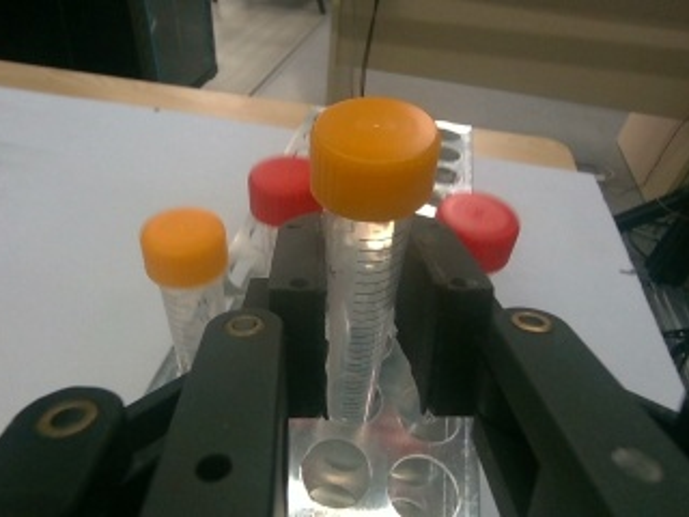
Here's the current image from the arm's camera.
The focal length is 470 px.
If you slide a card upward over the picture from the bottom, which of the orange cap near (375, 141) or the orange-capped tube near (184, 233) disappears later?
[A] the orange cap
[B] the orange-capped tube
Answer: [A]
Panning which way, left or right, would be sensible if you want the orange-capped tube centred in the shot?
[A] left
[B] right
Answer: [A]
To get the orange-capped tube more centred, should the arm rotate the camera a bit right?
[A] yes
[B] no
Answer: [B]
